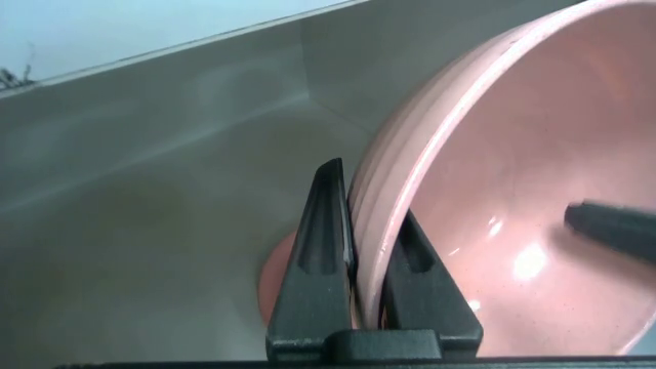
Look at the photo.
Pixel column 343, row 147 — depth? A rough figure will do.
Around 52 cm.

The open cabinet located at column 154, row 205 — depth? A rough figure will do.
Around 43 cm.

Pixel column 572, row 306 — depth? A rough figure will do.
Around 15 cm.

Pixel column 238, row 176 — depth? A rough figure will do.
Around 47 cm.

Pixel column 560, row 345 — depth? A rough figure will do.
Around 14 cm.

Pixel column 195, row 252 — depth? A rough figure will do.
Around 38 cm.

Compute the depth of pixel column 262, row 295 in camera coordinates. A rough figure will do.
Around 32 cm.

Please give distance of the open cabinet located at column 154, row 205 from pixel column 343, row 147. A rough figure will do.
Around 28 cm.

